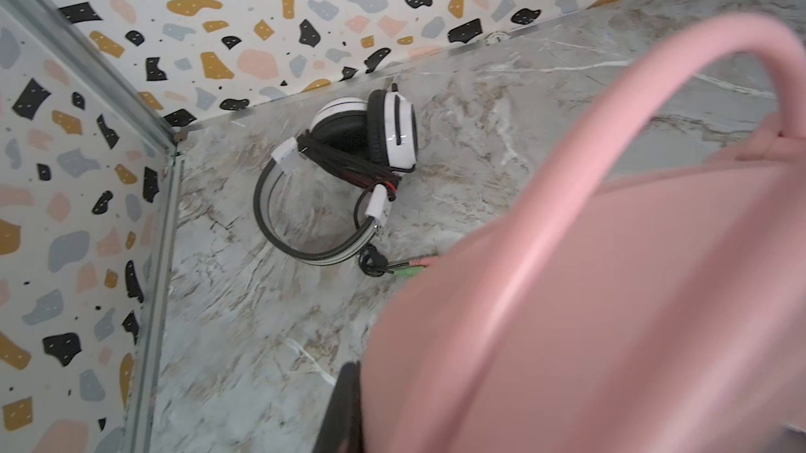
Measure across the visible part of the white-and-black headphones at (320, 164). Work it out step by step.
Real size ≈ 15.7 cm
Endpoints: (274, 150), (397, 188)
Size in the image = √((397 − 274)² + (188 − 150)²) = 129 px
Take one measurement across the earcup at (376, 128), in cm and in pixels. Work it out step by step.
Real size ≈ 8.1 cm
Endpoints: (375, 90), (378, 164)
Size in the image = √((378 − 375)² + (164 − 90)²) = 74 px
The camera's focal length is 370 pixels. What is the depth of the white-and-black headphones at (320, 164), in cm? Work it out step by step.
Distance from the camera = focal length × real size ÷ size in the image = 370 × 15.7 ÷ 129 = 45.0 cm
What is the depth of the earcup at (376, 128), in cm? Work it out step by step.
Distance from the camera = focal length × real size ÷ size in the image = 370 × 8.1 ÷ 74 = 40.5 cm
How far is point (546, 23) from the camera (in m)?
0.60
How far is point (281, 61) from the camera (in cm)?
57.7
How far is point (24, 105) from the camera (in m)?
0.42
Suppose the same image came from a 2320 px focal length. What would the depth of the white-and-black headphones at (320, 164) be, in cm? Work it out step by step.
Distance from the camera = focal length × real size ÷ size in the image = 2320 × 15.7 ÷ 129 = 282.4 cm
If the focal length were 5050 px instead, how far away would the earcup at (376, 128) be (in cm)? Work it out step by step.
Distance from the camera = focal length × real size ÷ size in the image = 5050 × 8.1 ÷ 74 = 552.8 cm
